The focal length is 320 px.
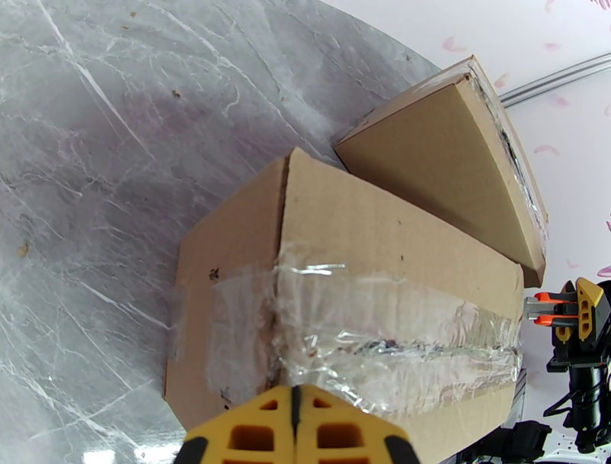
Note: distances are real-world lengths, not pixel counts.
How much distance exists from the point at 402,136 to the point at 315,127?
0.339 feet

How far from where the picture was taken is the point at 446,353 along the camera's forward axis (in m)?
0.141

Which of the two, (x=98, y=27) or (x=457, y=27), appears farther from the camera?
(x=457, y=27)

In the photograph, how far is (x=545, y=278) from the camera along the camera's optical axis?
62.4cm

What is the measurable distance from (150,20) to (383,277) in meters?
0.329

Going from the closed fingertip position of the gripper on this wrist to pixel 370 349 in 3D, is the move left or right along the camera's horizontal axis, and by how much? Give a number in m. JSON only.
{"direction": "right", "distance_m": 0.025}

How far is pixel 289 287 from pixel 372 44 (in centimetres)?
49.4

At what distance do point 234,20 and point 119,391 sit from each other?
1.276 feet

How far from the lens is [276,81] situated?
0.319 meters

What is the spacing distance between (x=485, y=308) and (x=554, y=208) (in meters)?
0.704

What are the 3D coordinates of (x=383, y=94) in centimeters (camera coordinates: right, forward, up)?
(12.5, 42.4, 21.3)

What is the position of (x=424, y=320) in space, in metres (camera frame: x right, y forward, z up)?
(0.057, 0.134, -0.037)

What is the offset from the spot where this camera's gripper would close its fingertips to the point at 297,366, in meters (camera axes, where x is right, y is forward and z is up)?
(-0.003, 0.005, 0.008)

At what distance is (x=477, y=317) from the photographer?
161mm

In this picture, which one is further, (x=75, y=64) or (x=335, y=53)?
(x=335, y=53)

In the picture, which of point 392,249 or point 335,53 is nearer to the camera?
point 392,249

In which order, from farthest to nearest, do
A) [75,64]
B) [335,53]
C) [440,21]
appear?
[440,21] → [335,53] → [75,64]

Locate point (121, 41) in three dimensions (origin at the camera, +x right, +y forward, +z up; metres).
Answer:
(-0.171, 0.225, 0.191)

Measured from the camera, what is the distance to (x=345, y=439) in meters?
0.070

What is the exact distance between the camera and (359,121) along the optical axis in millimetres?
381

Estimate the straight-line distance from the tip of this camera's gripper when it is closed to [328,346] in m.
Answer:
0.020

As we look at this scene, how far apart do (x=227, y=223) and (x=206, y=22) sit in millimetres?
276

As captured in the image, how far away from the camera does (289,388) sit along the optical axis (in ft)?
0.277

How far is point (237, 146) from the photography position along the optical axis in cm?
28.1

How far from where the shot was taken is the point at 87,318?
0.188 metres

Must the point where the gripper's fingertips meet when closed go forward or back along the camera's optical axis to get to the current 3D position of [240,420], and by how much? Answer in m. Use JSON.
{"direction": "back", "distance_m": 0.022}

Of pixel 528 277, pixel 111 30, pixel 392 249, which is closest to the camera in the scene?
pixel 392 249
